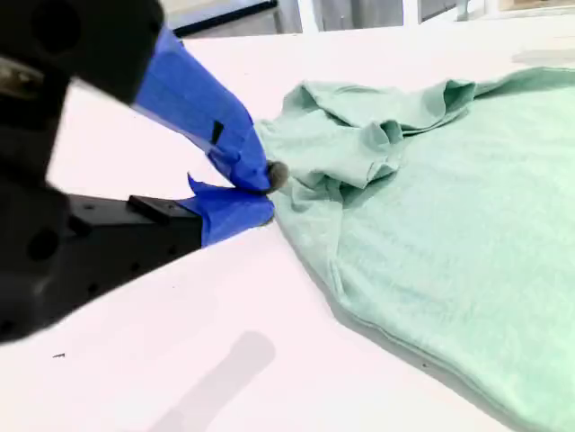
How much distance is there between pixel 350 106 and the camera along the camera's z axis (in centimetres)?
25.7

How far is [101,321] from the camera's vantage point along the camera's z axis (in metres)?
0.148

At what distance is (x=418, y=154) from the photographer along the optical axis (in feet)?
0.635

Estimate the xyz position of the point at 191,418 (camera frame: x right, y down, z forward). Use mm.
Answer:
(-29, 58, 104)

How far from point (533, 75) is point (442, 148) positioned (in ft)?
0.334

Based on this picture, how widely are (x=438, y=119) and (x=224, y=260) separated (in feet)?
0.519

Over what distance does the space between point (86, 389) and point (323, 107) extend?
22.1 centimetres

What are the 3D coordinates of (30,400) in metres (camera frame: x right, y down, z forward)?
(-0.091, 0.063, 0.123)

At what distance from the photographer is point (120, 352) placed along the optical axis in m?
0.132

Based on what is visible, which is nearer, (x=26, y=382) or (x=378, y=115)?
(x=26, y=382)

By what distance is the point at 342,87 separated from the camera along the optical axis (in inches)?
11.06

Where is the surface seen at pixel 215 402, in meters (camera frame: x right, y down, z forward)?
(-0.023, 0.055, 0.106)

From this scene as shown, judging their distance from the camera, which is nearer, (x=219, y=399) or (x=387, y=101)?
(x=219, y=399)

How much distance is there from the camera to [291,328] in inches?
4.83

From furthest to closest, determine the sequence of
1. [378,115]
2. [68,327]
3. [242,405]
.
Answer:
[378,115], [68,327], [242,405]

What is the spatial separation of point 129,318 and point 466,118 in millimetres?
217

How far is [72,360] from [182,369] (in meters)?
0.050

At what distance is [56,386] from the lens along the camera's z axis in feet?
0.411

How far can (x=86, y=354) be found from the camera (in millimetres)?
135

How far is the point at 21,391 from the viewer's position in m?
0.127

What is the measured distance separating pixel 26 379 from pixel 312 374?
109mm

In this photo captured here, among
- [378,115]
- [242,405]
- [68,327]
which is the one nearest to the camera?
[242,405]

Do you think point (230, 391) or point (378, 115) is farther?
point (378, 115)
